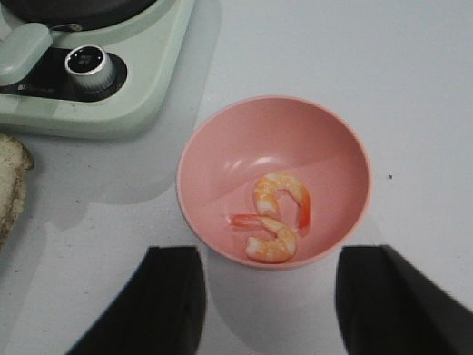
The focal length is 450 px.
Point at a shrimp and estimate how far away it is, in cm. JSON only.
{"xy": [277, 251], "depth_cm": 31.7}
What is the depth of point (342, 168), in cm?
34.0
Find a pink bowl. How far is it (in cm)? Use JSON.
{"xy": [261, 135], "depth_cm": 35.6}
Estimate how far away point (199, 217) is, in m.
0.31
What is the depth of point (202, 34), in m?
0.46
